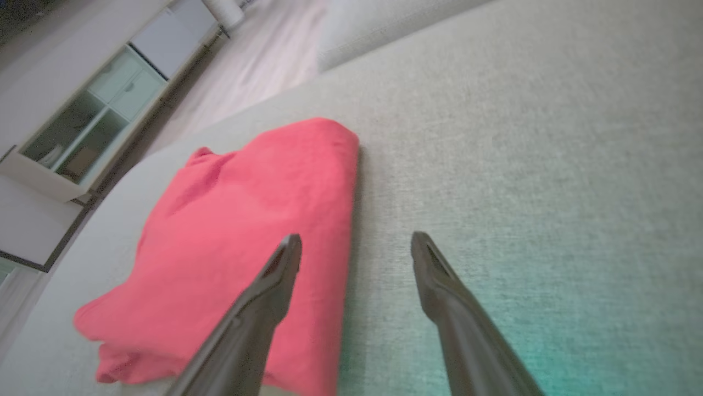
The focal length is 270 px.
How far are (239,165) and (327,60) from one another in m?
0.363

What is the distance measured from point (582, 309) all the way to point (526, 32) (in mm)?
186

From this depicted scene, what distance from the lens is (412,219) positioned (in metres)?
0.139

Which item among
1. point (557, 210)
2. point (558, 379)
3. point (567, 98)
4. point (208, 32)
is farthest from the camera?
point (208, 32)

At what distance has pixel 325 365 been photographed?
0.352 feet

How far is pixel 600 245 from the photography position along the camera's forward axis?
0.099 m

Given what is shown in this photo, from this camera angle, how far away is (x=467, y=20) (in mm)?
227

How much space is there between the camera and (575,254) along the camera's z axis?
0.101 m

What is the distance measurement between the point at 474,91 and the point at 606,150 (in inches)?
3.21

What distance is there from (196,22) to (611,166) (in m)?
3.056

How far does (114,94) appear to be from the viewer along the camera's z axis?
65.55 inches

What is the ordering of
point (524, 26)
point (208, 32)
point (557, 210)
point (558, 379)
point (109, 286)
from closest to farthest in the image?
1. point (558, 379)
2. point (557, 210)
3. point (524, 26)
4. point (109, 286)
5. point (208, 32)

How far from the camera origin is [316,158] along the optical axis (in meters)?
0.150

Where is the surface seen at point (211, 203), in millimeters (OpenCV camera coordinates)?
(-94, -11, 180)

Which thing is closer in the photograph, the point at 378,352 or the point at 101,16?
the point at 378,352

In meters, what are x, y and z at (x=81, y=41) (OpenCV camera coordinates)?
(-1.914, -1.259, 1.781)

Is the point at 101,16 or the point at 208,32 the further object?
the point at 208,32

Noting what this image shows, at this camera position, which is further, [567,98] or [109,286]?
[109,286]

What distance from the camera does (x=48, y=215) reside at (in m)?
1.532

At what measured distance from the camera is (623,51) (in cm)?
13.6

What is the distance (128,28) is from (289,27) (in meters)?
1.406

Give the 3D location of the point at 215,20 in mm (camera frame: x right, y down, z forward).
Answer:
(-1251, -1827, 2406)

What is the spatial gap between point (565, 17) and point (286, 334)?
10.04 inches
